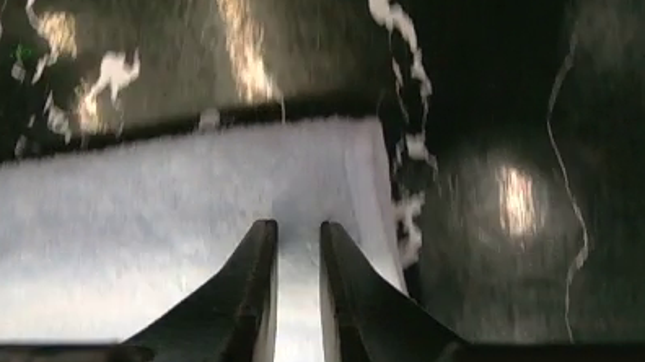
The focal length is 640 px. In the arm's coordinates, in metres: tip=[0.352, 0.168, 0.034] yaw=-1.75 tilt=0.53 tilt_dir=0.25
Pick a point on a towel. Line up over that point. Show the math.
Towel: at (78, 247)
Spot straight below the gripper: (316, 201)
Gap right in the picture ≈ -0.066 m
Gap up in the picture ≈ -0.017 m
Picture right, in the arm's axes = (cos(yaw), sin(yaw)) = (cos(-1.75), sin(-1.75)) = (-0.178, -0.984)
Picture up, in the arm's axes = (-sin(yaw), cos(yaw)) = (0.984, -0.178)
Move = gap right * picture right + gap up * picture up = -0.066 * (-0.178, -0.984) + (-0.017) * (0.984, -0.178) = (-0.005, 0.068) m
New position = tip + move = (0.352, 0.168) + (-0.005, 0.068) = (0.347, 0.236) m
Distance to move = sqrt((-0.005)^2 + 0.068^2) = 0.068 m
Already lined up (within 0.02 m)? 0.068 >= 0.02, so no
